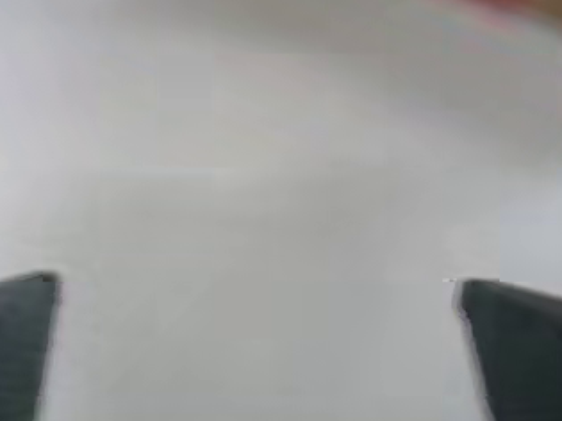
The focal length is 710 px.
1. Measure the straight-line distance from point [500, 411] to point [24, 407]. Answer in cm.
6.0 cm.
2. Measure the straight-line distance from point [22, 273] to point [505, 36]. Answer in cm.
15.1 cm.
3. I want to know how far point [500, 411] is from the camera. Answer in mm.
92 mm.
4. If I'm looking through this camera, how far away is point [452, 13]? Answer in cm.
20.9 cm.
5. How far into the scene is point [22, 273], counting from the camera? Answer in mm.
117 mm.
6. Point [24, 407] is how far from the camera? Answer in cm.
8.0 cm.
